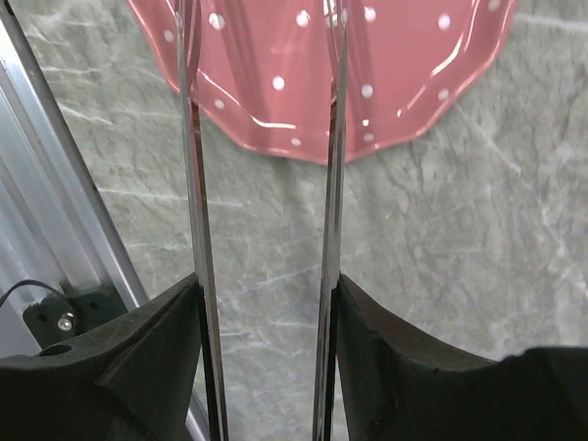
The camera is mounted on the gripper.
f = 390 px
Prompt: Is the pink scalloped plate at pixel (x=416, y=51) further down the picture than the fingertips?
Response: No

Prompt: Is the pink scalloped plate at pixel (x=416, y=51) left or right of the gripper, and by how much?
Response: Right 7.8 centimeters

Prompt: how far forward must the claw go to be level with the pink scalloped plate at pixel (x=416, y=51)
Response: 12.9 centimeters

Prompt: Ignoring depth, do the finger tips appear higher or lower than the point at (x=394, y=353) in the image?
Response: Higher

